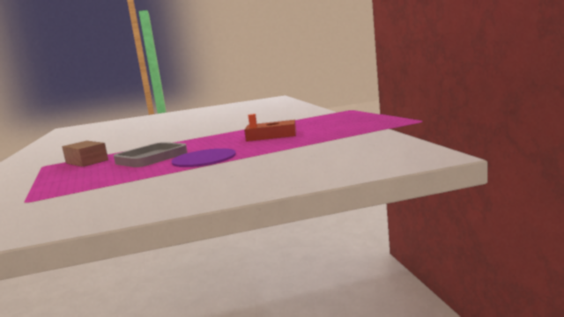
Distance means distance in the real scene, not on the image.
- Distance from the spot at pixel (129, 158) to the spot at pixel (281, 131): 25.8 centimetres
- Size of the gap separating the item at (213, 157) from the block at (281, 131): 6.3 centimetres
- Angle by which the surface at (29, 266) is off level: 90 deg
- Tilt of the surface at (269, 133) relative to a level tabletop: 90 deg
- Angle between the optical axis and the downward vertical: 76 deg
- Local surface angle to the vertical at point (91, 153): 0 deg
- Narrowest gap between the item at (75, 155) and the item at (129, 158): 3.3 centimetres
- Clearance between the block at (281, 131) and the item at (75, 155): 24.0 centimetres
